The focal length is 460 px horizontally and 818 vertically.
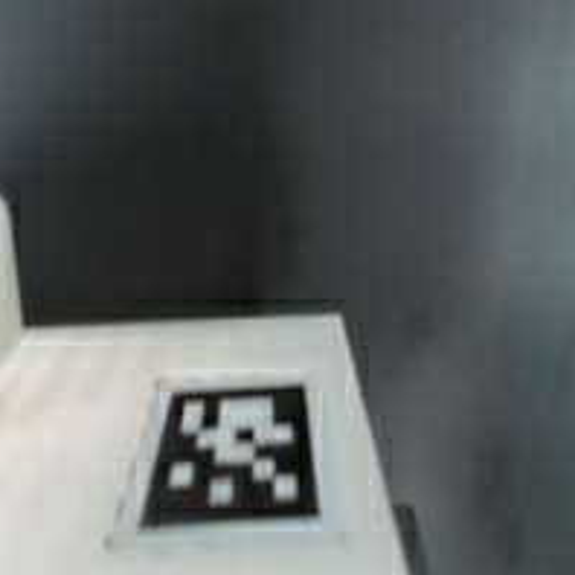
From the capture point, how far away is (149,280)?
4.11 inches

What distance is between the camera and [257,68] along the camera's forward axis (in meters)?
0.098

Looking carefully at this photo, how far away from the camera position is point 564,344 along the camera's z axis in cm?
11.3

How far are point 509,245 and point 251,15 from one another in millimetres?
66

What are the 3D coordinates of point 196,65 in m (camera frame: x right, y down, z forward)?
(-0.019, -0.026, 0.097)

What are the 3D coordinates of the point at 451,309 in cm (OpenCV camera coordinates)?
(3.9, 0.3, 11.0)

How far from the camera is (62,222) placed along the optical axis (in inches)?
3.97

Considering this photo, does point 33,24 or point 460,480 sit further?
point 460,480

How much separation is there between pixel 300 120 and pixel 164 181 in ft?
0.101

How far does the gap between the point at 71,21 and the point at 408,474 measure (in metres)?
0.097

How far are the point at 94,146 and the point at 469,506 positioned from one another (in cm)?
10.3

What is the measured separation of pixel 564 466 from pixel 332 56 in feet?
0.275

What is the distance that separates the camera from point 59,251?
0.102m

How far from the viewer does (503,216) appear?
10.6cm

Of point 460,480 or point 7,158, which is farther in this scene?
point 460,480

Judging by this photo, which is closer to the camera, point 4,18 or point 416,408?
point 4,18

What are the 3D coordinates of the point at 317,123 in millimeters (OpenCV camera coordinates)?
(7, -20, 100)

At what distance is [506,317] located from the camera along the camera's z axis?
0.111m

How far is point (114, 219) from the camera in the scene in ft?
0.333

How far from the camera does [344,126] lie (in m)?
0.101

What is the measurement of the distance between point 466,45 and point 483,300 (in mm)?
34
